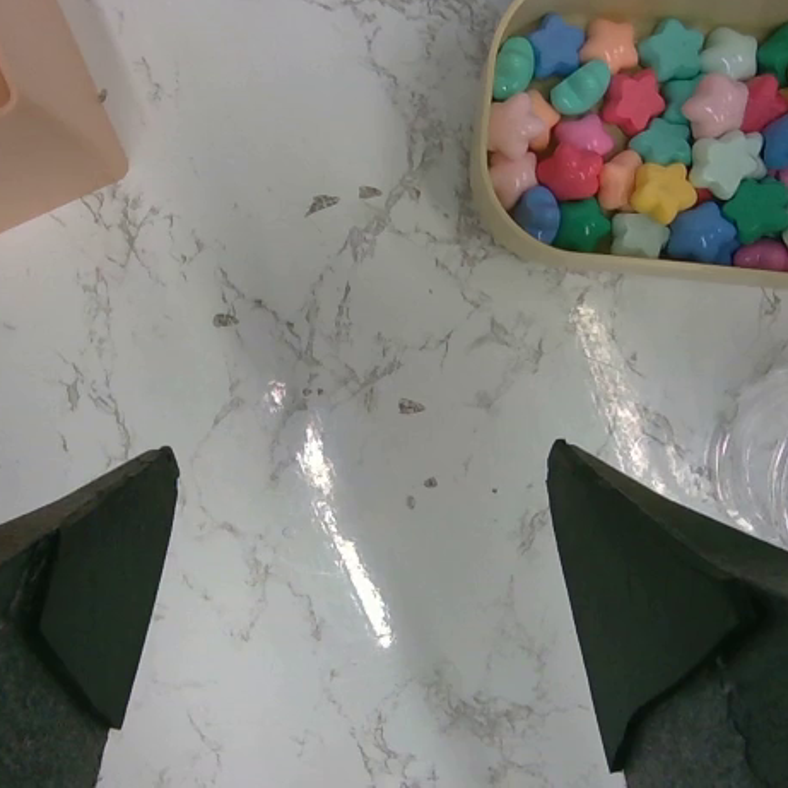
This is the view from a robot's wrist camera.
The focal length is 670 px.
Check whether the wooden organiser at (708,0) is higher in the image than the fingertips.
yes
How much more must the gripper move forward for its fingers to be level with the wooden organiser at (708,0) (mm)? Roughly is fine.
around 177 mm
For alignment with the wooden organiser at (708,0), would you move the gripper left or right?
right
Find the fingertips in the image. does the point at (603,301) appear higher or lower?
higher
